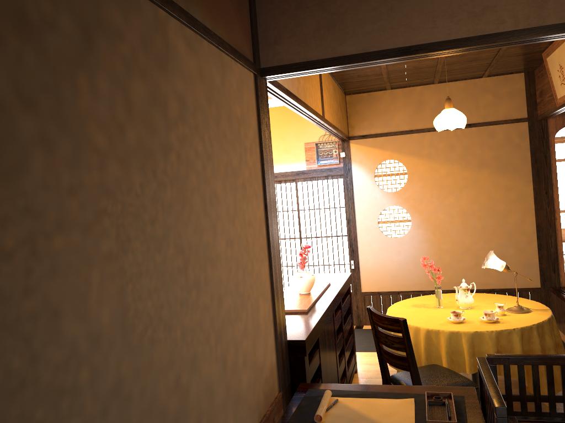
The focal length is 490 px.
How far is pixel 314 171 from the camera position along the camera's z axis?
257 inches

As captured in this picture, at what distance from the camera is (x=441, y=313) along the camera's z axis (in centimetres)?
412

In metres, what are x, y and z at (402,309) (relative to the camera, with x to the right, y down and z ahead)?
(1.06, 1.00, 4.34)

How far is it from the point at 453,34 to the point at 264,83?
1.00m

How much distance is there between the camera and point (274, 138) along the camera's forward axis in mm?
6678

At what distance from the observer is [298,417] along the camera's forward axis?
2.22 metres

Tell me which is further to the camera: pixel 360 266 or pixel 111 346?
pixel 360 266

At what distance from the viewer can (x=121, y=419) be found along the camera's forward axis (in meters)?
1.25

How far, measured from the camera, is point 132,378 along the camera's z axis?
1307 mm

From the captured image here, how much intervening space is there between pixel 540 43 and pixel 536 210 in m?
2.09

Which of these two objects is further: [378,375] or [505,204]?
[505,204]

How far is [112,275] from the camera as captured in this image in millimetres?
1255

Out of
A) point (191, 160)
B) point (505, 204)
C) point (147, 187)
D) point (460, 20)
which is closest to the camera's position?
point (147, 187)

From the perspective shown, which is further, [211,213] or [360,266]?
[360,266]

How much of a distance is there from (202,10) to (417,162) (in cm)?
471

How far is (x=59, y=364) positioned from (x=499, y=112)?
5.97 metres

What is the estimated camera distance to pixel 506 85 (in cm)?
592

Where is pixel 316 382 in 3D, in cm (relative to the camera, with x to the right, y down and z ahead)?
(21, 117, 309)

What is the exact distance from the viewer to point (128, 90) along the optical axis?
1394 mm

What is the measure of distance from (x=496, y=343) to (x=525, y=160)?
3.13 m

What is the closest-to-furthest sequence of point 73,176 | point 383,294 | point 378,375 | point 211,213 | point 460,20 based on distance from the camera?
point 73,176
point 211,213
point 460,20
point 378,375
point 383,294

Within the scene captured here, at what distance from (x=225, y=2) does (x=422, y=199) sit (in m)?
4.55

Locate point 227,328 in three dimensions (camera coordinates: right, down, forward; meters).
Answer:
(-0.22, 0.53, 1.96)
